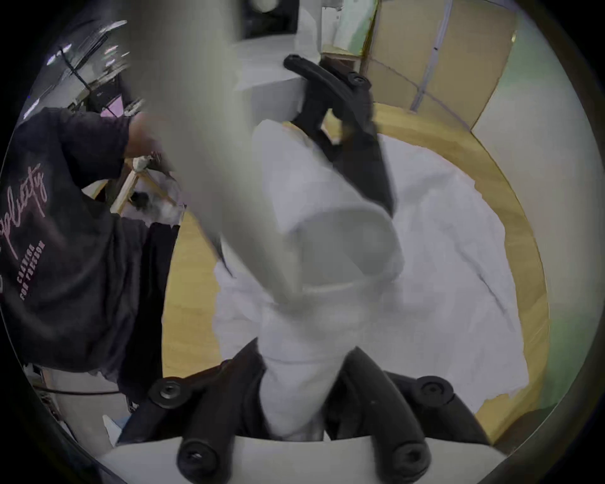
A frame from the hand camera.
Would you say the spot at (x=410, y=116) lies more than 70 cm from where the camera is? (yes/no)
No
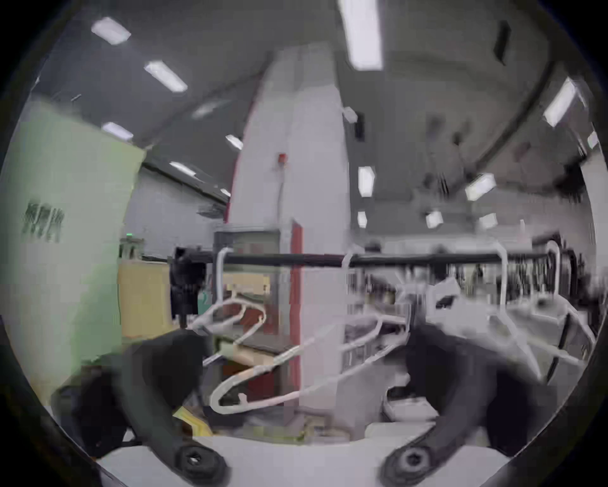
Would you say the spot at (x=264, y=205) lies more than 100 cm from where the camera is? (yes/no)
Yes
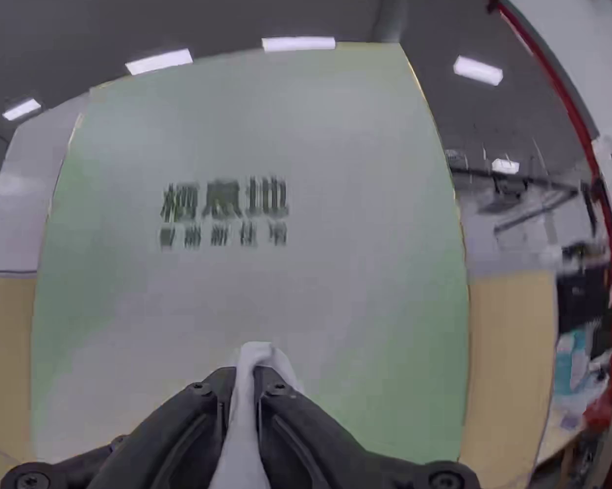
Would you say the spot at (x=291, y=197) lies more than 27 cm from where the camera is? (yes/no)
Yes
